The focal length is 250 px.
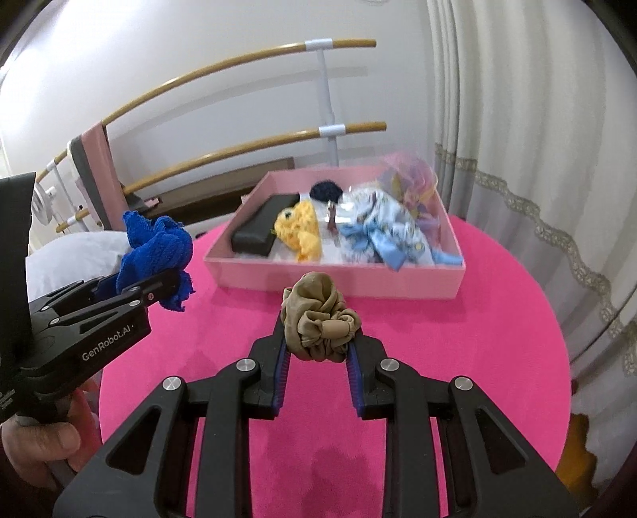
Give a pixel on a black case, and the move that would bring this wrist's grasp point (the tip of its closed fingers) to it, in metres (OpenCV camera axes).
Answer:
[259,231], offset (-0.076, -0.071, 0.187)

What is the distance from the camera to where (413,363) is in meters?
0.19

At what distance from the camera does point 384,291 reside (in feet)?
0.77

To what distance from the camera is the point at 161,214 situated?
3.997 ft

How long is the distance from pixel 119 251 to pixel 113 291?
1.733 ft

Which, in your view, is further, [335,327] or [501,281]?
[501,281]

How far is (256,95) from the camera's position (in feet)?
3.84

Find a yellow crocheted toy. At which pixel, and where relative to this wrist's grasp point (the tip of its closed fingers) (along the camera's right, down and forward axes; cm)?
(301, 231), offset (-1.8, -6.6, 14.6)

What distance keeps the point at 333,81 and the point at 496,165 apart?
1.01 m

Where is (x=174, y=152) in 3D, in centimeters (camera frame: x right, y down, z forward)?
(-91.7, -68.4, 129.8)

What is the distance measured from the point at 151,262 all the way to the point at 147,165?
1.67 m

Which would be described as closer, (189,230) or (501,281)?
(501,281)

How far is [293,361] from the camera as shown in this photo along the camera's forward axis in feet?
0.68

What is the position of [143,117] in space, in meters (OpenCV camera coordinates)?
(-1.101, -0.890, 1.080)

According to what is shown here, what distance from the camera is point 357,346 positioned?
0.288ft

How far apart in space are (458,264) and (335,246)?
0.517ft

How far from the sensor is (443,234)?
269mm

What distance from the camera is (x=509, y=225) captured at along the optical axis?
2.967ft

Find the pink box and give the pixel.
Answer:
(339,279)
